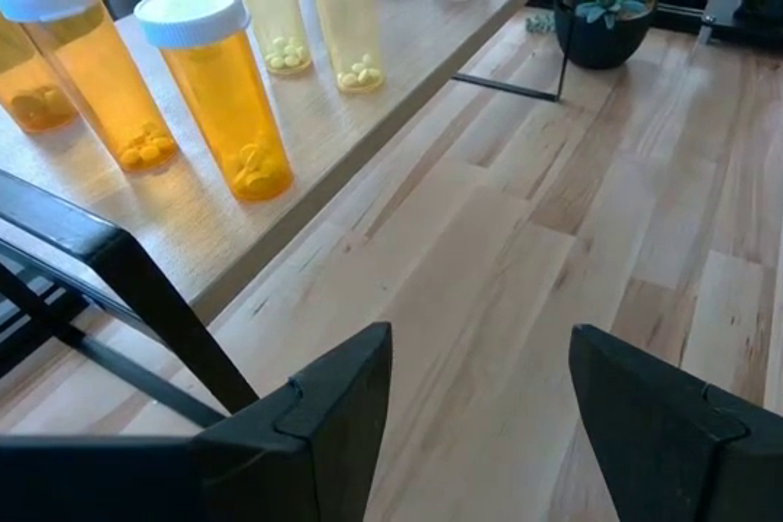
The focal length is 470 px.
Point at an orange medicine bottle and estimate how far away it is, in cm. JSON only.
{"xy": [68, 26], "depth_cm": 14.9}
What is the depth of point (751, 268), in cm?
32.3
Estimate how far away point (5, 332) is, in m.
0.29
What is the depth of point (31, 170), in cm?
18.2
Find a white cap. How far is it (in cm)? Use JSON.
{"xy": [184, 23], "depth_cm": 13.1}
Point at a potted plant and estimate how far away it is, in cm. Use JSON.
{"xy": [590, 50], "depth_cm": 47.6}
